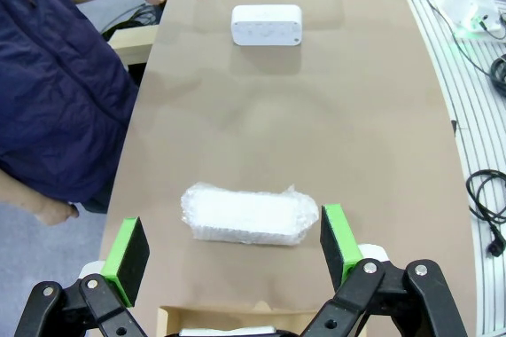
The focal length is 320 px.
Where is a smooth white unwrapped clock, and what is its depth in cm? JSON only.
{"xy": [268, 25], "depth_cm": 57.9}
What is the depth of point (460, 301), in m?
0.34
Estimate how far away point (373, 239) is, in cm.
42.0
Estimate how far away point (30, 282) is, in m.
1.36
